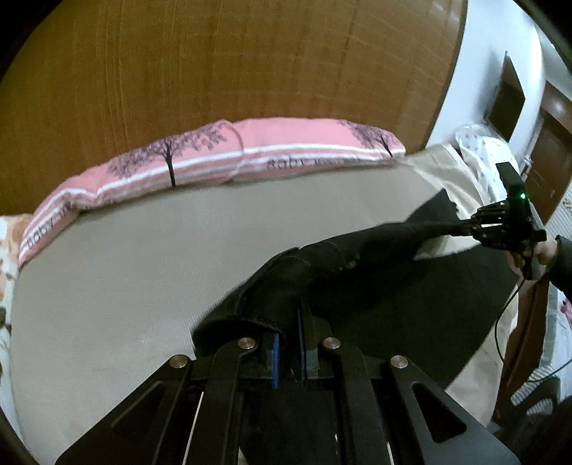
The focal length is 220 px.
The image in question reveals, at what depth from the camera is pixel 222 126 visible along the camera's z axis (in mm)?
395

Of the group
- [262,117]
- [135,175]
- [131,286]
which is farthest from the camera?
[262,117]

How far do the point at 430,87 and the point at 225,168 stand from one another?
89.0 cm

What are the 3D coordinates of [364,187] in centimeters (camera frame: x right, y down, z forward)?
(19.5, -14.2, 52.1)

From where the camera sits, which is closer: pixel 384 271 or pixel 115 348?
pixel 115 348

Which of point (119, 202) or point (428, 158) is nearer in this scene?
point (119, 202)

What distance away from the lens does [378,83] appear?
21.31 inches

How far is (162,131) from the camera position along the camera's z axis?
1.451 feet

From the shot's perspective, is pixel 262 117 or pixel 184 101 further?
pixel 262 117

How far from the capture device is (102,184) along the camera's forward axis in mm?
294

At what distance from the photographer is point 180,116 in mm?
436

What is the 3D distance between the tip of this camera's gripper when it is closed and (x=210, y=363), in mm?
67

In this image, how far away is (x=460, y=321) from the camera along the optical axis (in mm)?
291

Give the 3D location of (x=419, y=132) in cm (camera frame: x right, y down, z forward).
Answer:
(59.8, -49.9, 77.4)

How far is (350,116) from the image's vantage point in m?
0.618

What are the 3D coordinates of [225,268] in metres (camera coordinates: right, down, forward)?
(-0.087, 0.035, 0.307)

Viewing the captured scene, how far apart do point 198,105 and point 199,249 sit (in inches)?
14.85

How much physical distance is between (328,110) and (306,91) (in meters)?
0.104

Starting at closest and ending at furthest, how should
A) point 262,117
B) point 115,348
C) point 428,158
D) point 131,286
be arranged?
point 115,348
point 131,286
point 262,117
point 428,158

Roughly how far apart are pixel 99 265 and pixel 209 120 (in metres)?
0.428

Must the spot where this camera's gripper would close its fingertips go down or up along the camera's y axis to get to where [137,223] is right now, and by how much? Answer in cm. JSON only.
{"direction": "up", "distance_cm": 7.2}

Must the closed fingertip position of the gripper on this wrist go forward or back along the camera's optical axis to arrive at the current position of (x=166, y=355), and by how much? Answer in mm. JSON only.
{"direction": "forward", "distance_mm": 80}

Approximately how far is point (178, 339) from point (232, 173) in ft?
1.028

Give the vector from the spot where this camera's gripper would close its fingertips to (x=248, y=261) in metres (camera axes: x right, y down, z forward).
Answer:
(-0.055, -0.009, 0.192)

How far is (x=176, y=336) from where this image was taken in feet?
0.755

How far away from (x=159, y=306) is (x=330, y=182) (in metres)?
0.432

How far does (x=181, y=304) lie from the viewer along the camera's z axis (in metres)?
0.258
